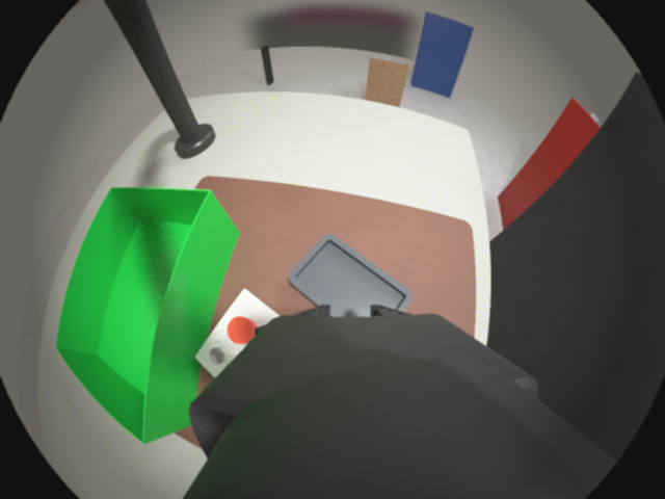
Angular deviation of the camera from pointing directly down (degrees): 25
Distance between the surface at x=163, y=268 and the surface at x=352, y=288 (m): 0.253
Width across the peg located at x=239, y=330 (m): 0.026
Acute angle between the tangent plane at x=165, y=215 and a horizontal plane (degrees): 90
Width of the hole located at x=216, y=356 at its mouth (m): 0.018
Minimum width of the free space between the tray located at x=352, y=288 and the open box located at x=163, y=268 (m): 0.082
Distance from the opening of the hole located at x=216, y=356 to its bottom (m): 0.014
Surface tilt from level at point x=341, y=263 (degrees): 0
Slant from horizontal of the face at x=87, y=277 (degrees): 90
